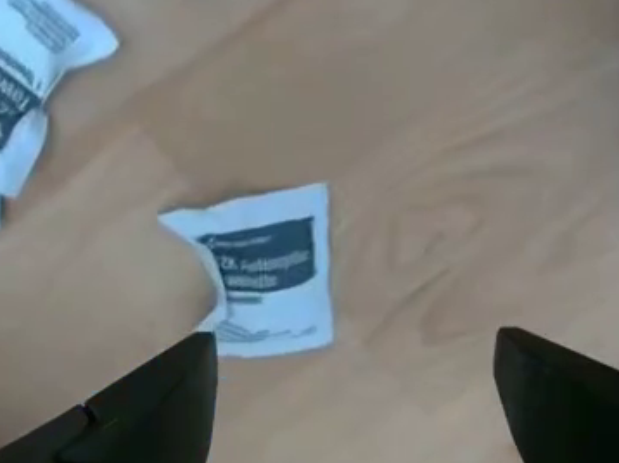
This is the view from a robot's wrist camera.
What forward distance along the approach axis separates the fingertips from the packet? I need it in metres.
Approximately 0.059 metres.

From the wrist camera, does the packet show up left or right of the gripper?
For the packet, it's left.

